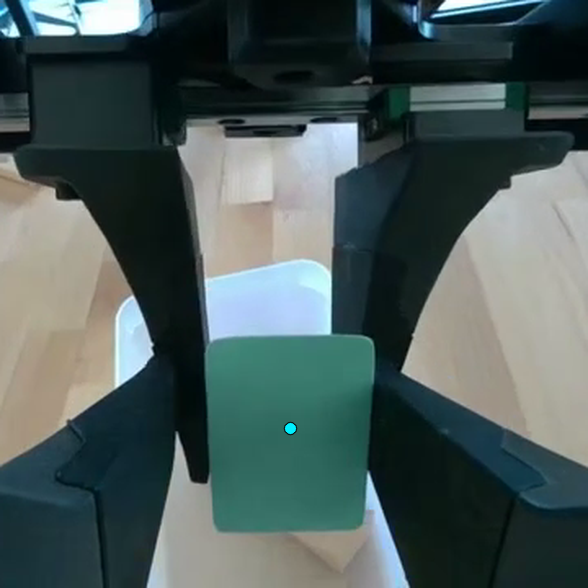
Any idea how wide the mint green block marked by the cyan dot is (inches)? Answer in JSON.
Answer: {"value_in": 1.2}
